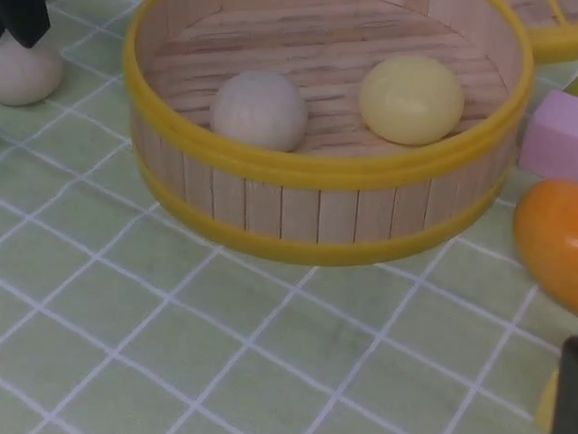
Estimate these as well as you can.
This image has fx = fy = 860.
Which is the more faraway one, the spot at pixel 337,418 or the spot at pixel 308,24?
the spot at pixel 308,24

